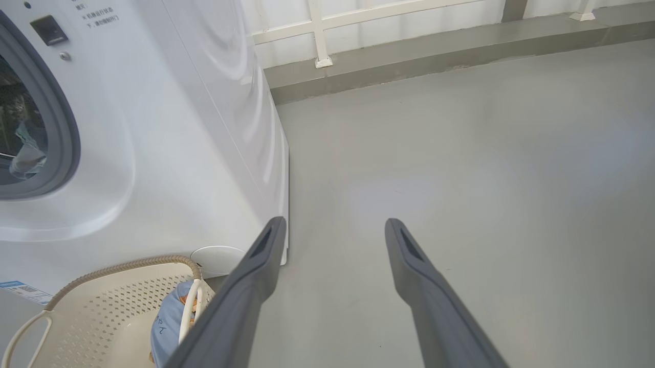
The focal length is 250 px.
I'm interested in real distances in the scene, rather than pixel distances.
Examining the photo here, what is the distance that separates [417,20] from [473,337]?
1.280 metres

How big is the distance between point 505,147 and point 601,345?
44.5cm

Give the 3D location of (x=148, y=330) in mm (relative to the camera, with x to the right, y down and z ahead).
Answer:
(-333, 275, 461)

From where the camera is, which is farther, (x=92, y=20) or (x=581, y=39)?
(x=581, y=39)

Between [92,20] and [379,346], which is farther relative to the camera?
[379,346]

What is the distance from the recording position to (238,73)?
1.343 feet

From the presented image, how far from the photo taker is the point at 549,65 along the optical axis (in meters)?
0.882

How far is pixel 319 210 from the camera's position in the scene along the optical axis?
59.8cm

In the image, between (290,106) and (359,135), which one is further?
(290,106)

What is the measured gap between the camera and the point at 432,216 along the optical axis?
0.531 meters

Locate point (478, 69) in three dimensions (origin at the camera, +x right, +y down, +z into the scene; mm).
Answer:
(570, -429, 948)

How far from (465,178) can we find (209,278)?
59.5cm

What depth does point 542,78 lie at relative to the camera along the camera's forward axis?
0.832m

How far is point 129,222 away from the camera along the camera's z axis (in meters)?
0.358

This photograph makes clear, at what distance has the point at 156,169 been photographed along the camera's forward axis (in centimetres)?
29.9

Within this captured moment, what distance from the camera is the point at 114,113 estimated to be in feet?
0.850

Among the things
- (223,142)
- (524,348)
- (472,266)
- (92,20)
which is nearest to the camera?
(92,20)

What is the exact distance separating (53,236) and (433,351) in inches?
21.35

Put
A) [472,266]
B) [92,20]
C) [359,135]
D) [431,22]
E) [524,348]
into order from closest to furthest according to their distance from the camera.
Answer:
[92,20], [524,348], [472,266], [359,135], [431,22]

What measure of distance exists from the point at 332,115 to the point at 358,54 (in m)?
0.374

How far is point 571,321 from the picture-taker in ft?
1.179

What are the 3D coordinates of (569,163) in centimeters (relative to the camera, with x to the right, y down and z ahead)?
(55.3, -4.5, 56.4)

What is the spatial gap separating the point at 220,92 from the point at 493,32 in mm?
1165
